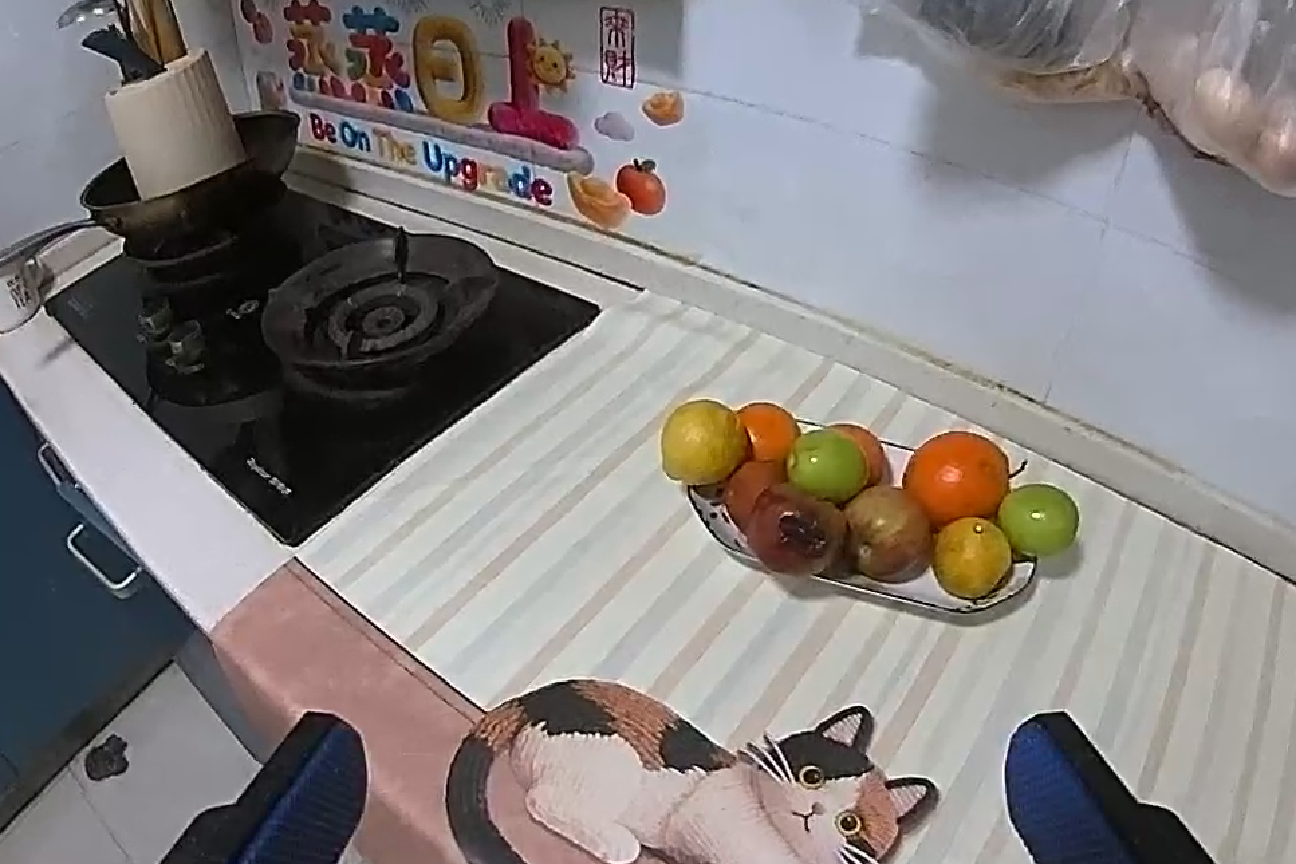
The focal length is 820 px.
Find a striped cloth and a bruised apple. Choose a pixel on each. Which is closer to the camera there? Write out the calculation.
Striped cloth: at (530, 548), depth ≈ 62.0 cm
Bruised apple: at (798, 536), depth ≈ 53.0 cm
Compare the depths: 53.0 < 62.0
Closer: bruised apple
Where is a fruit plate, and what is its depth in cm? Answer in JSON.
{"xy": [925, 591], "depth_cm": 58.4}
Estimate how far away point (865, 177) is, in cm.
66.0
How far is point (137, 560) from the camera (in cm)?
60.9
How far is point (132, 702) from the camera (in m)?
1.30
